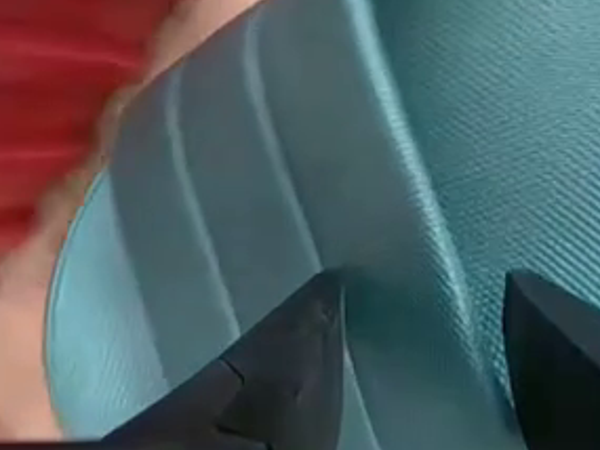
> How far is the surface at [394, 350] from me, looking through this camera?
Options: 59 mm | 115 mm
115 mm
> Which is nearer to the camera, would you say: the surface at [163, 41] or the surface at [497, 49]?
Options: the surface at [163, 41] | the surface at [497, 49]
the surface at [497, 49]
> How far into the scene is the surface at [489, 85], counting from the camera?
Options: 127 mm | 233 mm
127 mm
